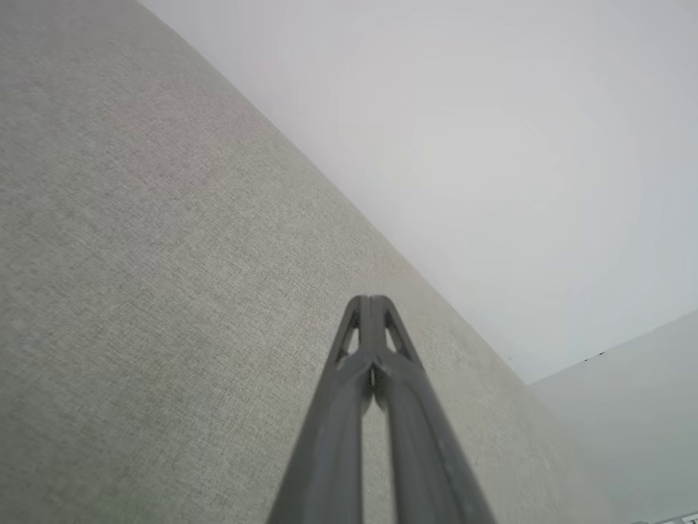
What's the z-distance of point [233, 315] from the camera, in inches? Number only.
8.7

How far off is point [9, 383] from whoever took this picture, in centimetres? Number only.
13.8

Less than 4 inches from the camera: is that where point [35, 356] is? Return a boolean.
false

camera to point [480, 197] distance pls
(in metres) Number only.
0.591

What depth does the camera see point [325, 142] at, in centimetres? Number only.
58.3

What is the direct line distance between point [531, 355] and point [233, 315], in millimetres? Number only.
771

